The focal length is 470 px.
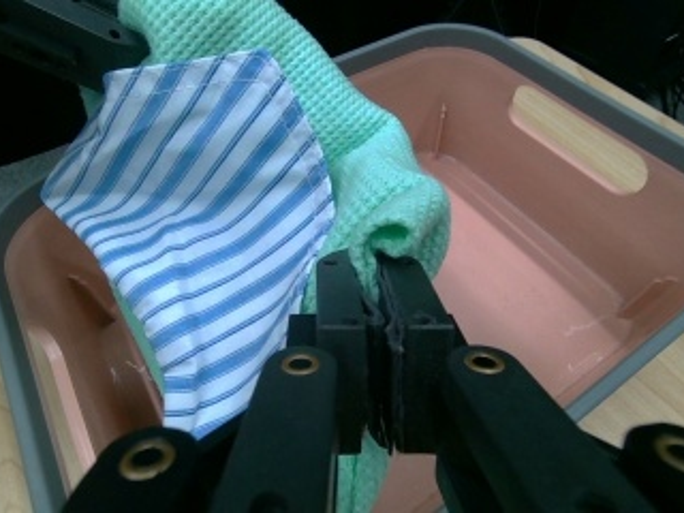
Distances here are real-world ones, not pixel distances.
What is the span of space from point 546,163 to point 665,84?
1535 mm

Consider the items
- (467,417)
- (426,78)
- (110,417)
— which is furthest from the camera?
(426,78)

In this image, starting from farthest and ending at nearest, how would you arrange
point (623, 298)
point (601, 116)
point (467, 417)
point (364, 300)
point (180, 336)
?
point (623, 298) → point (601, 116) → point (180, 336) → point (364, 300) → point (467, 417)

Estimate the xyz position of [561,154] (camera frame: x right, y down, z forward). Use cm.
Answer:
(11.6, -5.4, 25.1)

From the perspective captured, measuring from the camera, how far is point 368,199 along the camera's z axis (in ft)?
0.338

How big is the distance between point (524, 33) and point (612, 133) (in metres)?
1.212

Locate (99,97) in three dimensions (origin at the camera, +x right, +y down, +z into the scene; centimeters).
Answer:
(-7.4, -4.9, 13.8)

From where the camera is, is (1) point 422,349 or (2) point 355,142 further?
(2) point 355,142

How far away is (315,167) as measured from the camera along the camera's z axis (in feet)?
0.407

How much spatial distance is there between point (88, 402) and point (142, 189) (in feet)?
0.329

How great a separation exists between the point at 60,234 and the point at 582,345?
258 mm

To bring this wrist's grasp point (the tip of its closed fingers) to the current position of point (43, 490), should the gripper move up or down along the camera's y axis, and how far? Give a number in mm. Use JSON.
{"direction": "down", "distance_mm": 54}

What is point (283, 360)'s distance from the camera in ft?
0.224

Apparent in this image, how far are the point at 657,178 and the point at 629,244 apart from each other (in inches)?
1.45

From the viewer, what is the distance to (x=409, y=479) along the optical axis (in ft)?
0.659

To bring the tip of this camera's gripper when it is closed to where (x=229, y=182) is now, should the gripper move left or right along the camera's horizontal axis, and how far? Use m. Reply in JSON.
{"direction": "left", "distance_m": 0.038}

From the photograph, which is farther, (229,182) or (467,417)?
(229,182)

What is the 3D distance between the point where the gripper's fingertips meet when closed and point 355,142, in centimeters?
4.3

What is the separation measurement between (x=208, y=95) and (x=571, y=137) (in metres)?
0.194

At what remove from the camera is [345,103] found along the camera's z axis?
129mm

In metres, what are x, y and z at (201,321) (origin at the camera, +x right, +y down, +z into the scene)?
(-0.035, 0.016, 0.115)

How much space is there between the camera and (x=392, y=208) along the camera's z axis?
10.0cm

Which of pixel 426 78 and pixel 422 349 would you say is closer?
pixel 422 349

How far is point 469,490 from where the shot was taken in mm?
65

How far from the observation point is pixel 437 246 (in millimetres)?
108

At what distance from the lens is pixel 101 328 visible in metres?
0.240

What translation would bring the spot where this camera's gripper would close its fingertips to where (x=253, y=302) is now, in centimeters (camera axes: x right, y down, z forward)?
(-2.8, 0.5, 0.5)
